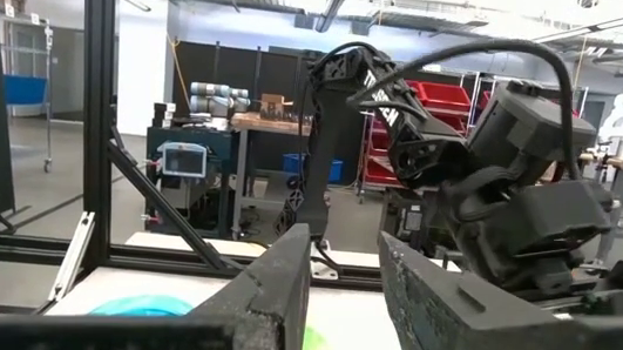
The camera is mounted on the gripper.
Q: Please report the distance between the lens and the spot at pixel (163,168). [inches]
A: 99.0 inches
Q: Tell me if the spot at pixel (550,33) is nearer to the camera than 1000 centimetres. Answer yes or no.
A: yes
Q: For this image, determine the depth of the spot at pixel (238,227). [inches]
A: 115.1 inches
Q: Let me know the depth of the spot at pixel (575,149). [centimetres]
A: 27.6 centimetres
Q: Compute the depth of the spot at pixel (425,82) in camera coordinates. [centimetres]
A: 406.6 centimetres
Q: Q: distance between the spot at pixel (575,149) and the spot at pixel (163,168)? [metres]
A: 2.532 metres
